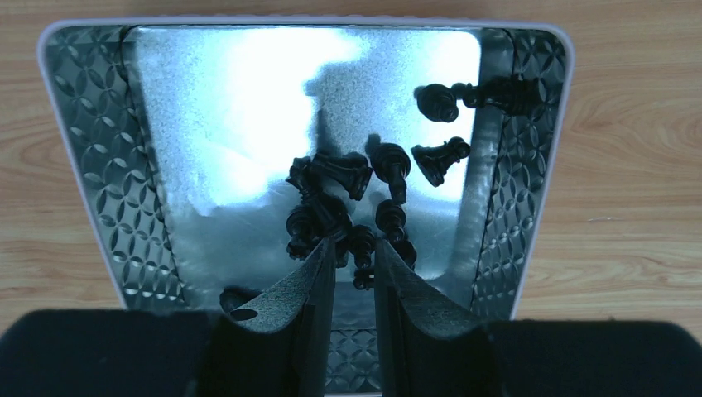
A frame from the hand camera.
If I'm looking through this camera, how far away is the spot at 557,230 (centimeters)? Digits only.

20.0

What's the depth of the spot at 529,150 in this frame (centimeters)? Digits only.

14.5

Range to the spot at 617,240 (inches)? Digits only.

8.0

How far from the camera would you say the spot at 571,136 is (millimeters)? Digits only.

176

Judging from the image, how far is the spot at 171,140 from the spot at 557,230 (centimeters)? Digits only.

20.8

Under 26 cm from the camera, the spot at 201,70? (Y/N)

Y

